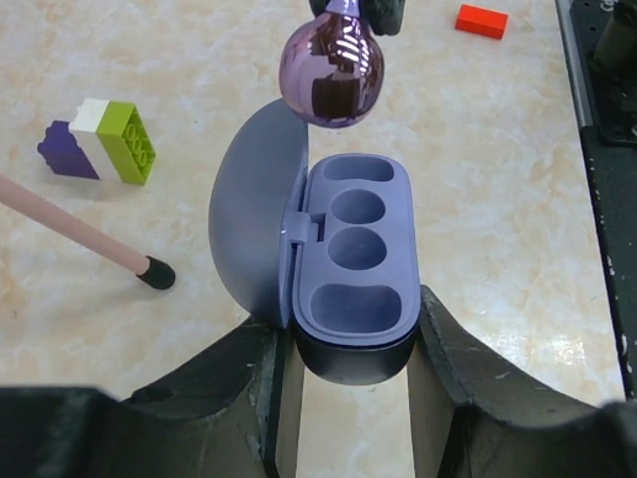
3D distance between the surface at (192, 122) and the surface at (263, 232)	0.41 metres
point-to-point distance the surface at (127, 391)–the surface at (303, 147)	0.31 metres
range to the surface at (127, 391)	0.37 metres
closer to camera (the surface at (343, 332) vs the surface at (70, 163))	The surface at (343, 332)
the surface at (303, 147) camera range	0.12 metres
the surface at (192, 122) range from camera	0.48 metres
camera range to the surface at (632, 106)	0.47 metres
